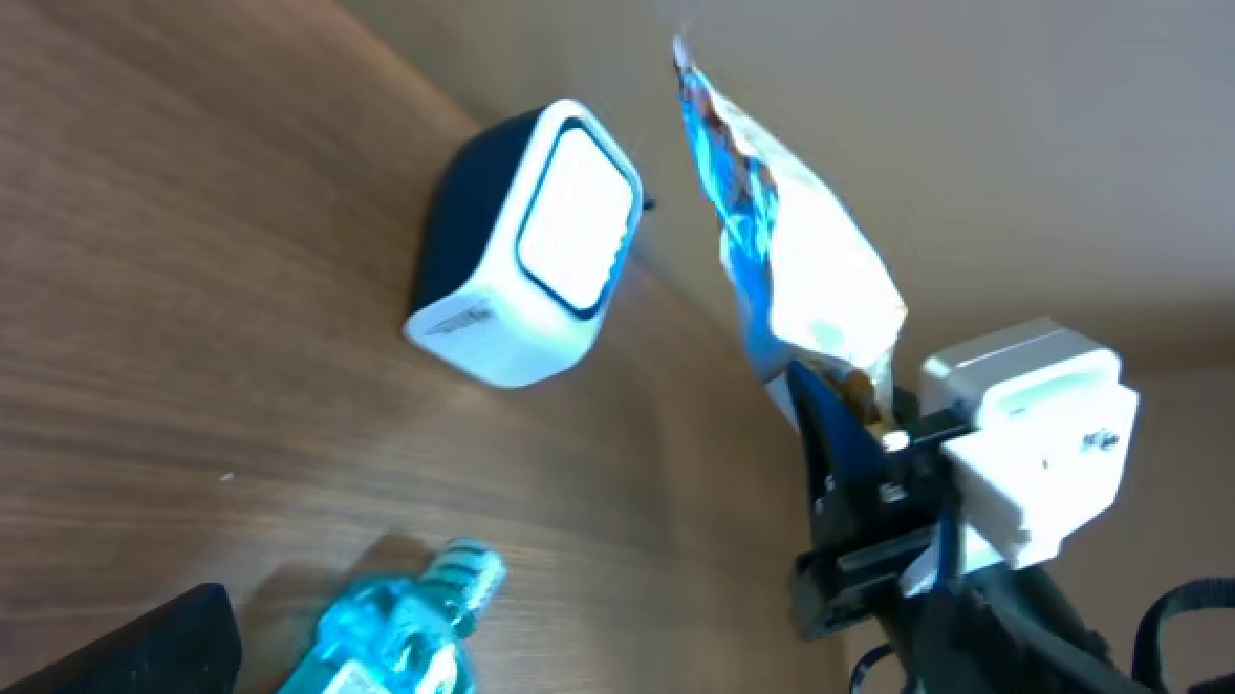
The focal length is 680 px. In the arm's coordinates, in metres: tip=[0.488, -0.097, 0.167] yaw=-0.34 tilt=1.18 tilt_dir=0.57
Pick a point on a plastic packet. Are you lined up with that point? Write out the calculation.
Plastic packet: at (820, 302)
Where the gripper would land if lowered straight down: (44, 620)
Error right in the picture ≈ 0.089 m
Error up in the picture ≈ 0.082 m
Picture right, in the arm's axes = (cos(yaw), sin(yaw)) = (cos(-0.34), sin(-0.34)) = (0.943, -0.333)
Picture up, in the arm's axes = (-sin(yaw), cos(yaw)) = (0.333, 0.943)
Move = error right × picture right + error up × picture up = 0.089 × (0.943, -0.333) + 0.082 × (0.333, 0.943) = (0.111, 0.048) m
Goal = tip + move = (0.488, -0.097) + (0.111, 0.048) = (0.599, -0.049) m
Length of the move = √(0.111² + 0.048²) = 0.121 m
Lined up (within 0.02 m)? 0.121 ≥ 0.02, so no
